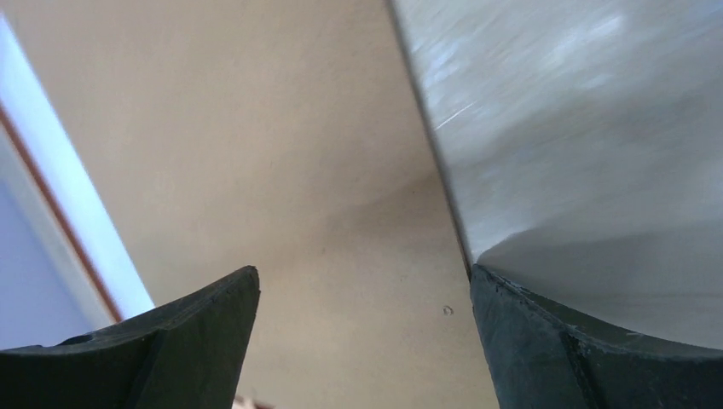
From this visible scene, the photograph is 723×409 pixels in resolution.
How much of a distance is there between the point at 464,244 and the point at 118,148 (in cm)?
31.0

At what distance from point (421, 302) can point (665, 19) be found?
0.433ft

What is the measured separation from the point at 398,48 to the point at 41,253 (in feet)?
2.95

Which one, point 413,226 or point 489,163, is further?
point 413,226

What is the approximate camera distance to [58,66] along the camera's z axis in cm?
32.5

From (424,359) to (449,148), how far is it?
0.11m

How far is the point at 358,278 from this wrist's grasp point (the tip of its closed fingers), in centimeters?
3.9

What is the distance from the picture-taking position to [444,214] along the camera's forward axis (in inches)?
5.85

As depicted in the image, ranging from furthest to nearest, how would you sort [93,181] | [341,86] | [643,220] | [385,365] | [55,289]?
[55,289], [93,181], [385,365], [341,86], [643,220]

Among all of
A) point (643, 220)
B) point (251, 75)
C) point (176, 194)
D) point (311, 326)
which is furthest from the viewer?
point (176, 194)

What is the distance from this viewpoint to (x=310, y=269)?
0.22 meters

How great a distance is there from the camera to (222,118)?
0.21 m

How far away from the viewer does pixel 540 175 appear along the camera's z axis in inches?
4.78

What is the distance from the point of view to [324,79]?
0.16m

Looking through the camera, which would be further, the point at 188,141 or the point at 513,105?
the point at 188,141

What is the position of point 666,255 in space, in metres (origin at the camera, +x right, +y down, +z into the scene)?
(0.089, 0.014, 0.109)

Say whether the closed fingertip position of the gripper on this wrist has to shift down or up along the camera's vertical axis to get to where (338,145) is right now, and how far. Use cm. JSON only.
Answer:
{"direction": "up", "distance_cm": 5.5}

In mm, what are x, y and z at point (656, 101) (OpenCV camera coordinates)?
(76, -29, 97)

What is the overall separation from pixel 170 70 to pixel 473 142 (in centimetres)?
19.4

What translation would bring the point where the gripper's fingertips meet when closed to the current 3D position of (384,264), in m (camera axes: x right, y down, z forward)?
(0.010, -0.001, 0.024)

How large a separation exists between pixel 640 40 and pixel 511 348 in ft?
0.29

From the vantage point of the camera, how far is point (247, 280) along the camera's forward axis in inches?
5.21

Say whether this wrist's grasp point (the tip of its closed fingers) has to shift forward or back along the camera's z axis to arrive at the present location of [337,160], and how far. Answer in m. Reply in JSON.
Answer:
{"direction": "forward", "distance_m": 0.023}

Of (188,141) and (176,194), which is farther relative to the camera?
(176,194)

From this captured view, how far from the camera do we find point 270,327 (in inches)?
10.66

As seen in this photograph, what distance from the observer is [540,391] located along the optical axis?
3.45 inches

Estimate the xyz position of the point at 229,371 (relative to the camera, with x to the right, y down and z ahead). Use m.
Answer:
(-0.043, 0.050, 0.114)
